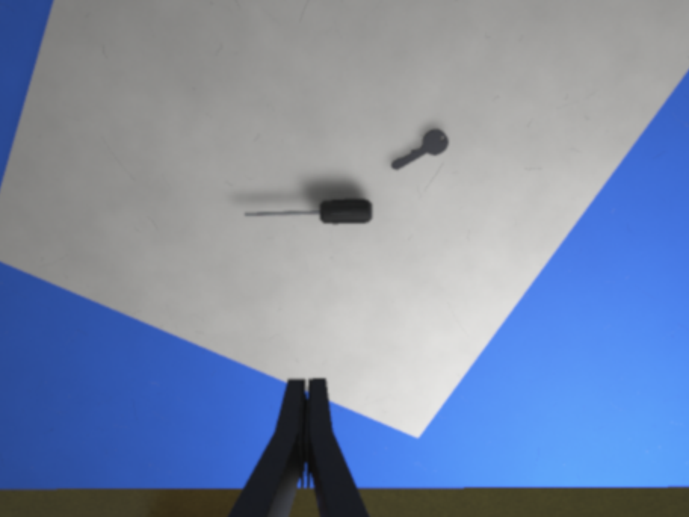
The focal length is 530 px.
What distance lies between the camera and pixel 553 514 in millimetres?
1868

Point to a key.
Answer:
(428, 147)

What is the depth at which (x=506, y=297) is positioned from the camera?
1.560 feet

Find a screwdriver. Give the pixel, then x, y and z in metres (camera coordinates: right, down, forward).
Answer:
[333,212], at (-0.009, -0.037, 0.421)

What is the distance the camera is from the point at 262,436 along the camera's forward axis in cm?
54.2

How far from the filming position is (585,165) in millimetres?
426

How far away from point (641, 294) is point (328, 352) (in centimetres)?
28.5

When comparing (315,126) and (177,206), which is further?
(177,206)

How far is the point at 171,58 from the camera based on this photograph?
0.391 metres

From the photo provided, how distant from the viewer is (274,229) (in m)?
0.448

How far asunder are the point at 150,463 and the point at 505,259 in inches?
16.24

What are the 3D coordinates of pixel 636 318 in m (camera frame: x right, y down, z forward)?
(0.265, 0.054, 0.485)

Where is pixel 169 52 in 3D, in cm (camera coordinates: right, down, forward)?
(-13.0, -15.4, 39.0)

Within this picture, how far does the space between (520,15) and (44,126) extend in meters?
0.373

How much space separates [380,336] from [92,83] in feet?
1.046

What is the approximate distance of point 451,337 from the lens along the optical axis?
0.493m

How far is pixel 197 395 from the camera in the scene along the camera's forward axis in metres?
0.521
